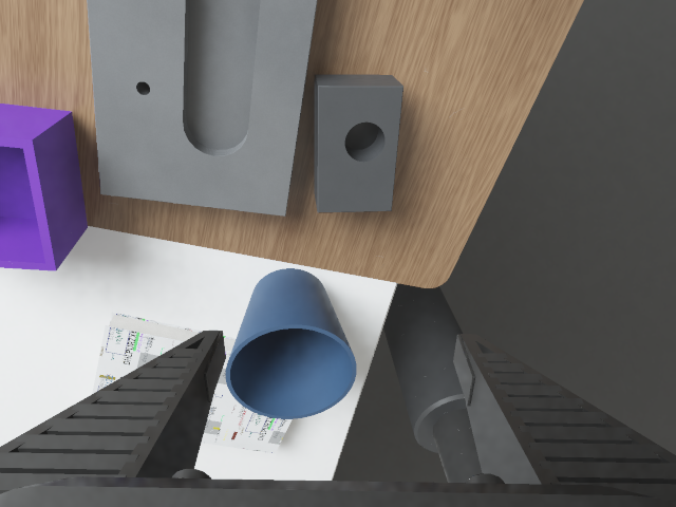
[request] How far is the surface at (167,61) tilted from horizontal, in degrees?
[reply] 0 degrees
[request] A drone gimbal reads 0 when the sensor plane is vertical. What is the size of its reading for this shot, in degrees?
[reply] 58 degrees
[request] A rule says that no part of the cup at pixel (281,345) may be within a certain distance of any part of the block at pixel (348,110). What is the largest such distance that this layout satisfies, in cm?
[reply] 6.1 cm
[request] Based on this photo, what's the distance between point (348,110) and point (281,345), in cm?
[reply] 19.9 cm
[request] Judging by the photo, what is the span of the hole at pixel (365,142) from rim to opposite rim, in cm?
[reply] 2.5 cm
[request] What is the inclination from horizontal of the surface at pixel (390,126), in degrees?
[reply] 0 degrees
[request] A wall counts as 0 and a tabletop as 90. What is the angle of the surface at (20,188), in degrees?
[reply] 90 degrees
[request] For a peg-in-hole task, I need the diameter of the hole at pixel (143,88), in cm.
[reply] 0.8 cm
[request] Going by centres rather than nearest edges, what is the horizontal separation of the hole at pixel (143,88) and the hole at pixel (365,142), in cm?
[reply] 13.2 cm
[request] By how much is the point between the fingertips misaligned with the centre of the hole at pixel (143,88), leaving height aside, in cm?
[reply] 9.2 cm
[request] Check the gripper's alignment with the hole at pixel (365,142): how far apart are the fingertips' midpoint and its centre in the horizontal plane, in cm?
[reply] 4.1 cm
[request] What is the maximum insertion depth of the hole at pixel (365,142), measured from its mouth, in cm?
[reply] 2.3 cm
